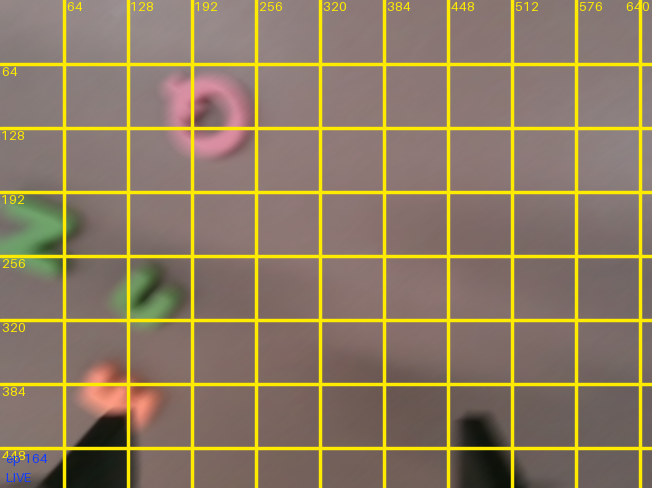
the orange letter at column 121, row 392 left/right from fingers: Left: 9 centimeters.
